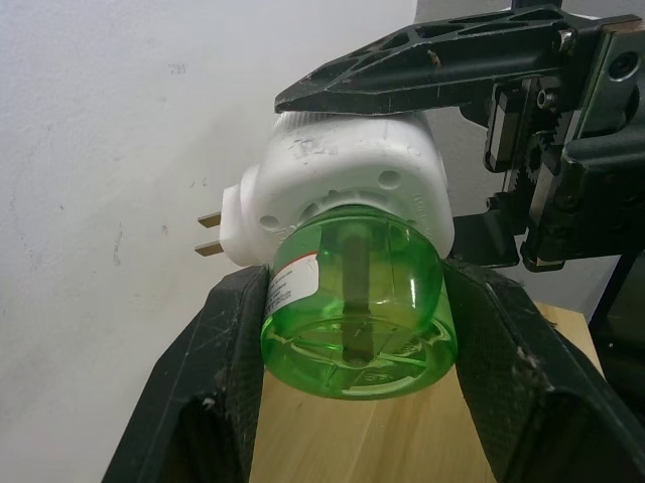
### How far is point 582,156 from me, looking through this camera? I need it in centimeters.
roughly 8.9cm

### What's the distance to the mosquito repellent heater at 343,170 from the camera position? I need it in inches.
roughly 3.4in

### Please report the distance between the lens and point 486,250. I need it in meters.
roughly 0.132m

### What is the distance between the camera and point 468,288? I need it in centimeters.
roughly 7.9cm

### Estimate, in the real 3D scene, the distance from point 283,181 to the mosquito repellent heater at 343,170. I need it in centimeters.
roughly 1.4cm

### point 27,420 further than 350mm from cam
no

